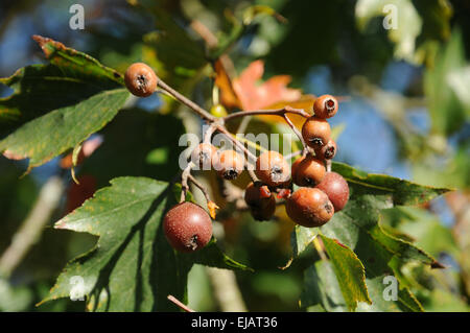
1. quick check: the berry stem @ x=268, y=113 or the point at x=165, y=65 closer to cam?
the berry stem @ x=268, y=113
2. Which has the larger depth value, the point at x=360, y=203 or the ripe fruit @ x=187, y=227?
the point at x=360, y=203
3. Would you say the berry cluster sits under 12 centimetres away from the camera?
no
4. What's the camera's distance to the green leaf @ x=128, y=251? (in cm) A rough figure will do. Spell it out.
eighteen centimetres
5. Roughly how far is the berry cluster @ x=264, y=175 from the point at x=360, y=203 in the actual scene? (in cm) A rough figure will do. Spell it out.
four centimetres
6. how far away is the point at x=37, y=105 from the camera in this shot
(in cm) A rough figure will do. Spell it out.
nineteen centimetres
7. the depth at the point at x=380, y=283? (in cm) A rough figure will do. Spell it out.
eighteen centimetres
